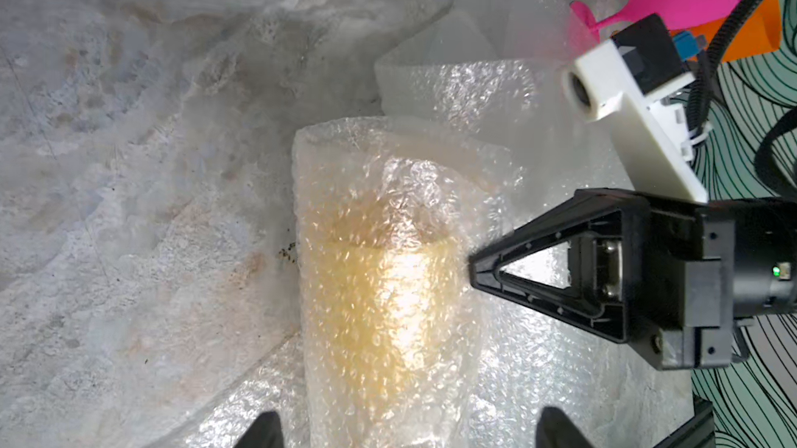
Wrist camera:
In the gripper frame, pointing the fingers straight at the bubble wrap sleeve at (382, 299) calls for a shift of 1.4 centimetres left and 4.9 centimetres down.
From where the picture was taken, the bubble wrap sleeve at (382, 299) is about 20.2 centimetres away.
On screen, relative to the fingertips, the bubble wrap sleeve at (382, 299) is higher.
